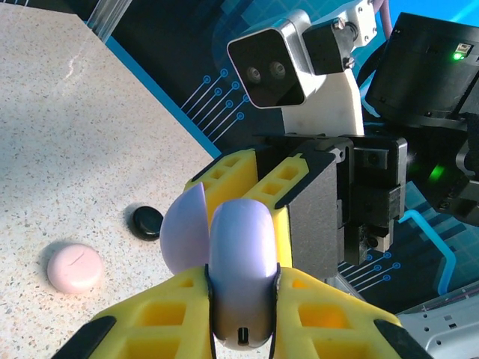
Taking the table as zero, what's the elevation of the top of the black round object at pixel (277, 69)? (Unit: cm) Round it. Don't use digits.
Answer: Twenty-eight centimetres.
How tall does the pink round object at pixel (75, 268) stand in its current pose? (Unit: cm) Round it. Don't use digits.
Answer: Two centimetres.
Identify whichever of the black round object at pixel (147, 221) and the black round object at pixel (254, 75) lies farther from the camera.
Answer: The black round object at pixel (147, 221).
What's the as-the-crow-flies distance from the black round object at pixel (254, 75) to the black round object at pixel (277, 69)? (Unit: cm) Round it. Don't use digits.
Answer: Two centimetres.
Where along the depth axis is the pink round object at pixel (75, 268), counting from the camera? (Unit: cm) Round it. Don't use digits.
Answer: Twenty-seven centimetres.
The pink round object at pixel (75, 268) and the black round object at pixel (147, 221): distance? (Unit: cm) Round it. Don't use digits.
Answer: Eleven centimetres.
